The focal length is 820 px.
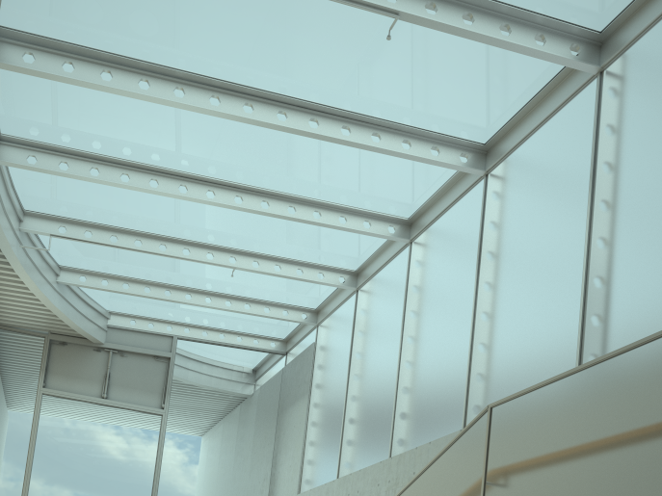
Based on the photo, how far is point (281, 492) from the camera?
1271 cm

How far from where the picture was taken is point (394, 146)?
8333 millimetres

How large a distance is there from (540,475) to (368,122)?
17.6 feet

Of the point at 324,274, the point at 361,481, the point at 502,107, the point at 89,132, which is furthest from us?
the point at 324,274

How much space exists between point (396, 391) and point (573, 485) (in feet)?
20.5

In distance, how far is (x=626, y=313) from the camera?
18.9ft

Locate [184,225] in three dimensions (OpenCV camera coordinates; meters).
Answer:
(-1.77, -0.24, 10.53)

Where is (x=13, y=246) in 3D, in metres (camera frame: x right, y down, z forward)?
(-3.72, -0.02, 10.07)

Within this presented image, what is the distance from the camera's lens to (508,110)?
8.04m

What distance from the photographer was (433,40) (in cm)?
724

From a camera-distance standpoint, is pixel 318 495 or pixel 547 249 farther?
pixel 318 495

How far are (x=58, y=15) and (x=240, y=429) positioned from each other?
8.05m

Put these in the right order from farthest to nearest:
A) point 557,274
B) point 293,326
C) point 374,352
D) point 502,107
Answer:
1. point 293,326
2. point 374,352
3. point 502,107
4. point 557,274

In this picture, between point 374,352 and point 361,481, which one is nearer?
point 361,481

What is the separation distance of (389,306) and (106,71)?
4183 millimetres

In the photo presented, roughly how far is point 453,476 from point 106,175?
6114mm

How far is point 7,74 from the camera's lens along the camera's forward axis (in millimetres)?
7884

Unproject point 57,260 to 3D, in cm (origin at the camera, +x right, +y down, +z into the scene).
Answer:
(-376, 17, 1180)

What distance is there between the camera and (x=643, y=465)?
109 inches

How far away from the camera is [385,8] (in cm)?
657

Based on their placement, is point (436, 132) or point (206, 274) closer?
point (436, 132)

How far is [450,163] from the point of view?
27.7 ft

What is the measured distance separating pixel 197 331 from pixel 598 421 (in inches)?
455
